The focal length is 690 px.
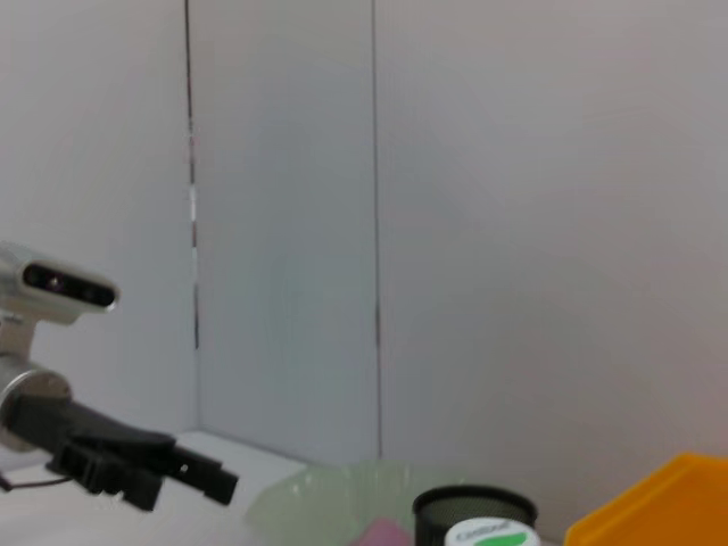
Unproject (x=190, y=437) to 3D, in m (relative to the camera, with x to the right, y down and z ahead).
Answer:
(-0.275, 0.247, 1.051)

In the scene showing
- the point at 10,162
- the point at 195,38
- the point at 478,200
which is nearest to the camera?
the point at 478,200

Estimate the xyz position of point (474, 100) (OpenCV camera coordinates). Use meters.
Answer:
(0.102, -0.173, 0.685)

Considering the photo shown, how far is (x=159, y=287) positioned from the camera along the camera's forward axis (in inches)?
40.87

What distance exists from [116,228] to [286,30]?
1.214ft

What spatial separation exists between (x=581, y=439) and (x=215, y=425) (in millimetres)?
612

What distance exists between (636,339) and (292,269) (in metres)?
0.459

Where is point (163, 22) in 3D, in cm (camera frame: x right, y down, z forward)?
(-30.6, -37.0, 101.9)

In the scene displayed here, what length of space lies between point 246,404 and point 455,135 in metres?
0.515

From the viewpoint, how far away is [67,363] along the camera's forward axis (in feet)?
3.144

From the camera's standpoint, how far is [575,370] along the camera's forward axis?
0.627m

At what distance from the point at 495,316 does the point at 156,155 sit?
0.597 metres

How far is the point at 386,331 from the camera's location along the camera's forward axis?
0.790 m

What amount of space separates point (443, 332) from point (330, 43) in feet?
1.223

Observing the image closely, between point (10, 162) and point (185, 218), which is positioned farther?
point (185, 218)

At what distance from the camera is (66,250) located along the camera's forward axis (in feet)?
3.113

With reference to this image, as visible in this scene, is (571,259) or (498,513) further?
(571,259)

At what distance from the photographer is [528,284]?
2.147ft

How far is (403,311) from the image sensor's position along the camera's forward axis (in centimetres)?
76.8

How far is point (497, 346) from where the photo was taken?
68.4 centimetres

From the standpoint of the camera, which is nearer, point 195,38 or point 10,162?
point 10,162

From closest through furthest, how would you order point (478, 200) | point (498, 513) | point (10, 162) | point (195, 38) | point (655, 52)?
point (498, 513), point (655, 52), point (478, 200), point (10, 162), point (195, 38)

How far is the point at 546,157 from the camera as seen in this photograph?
634 millimetres
